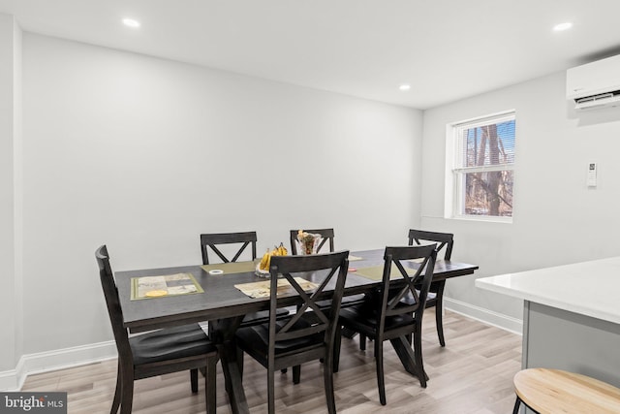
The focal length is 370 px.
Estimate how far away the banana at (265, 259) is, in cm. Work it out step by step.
Endpoints: (267, 249), (263, 270)
Real span ≈ 14.3 cm
Span in the image = √((267 − 263)² + (270 − 249)²) = 21 px
Distance = focal length × real span / span in the image = 370 × 14.3 / 21 = 252.0 cm
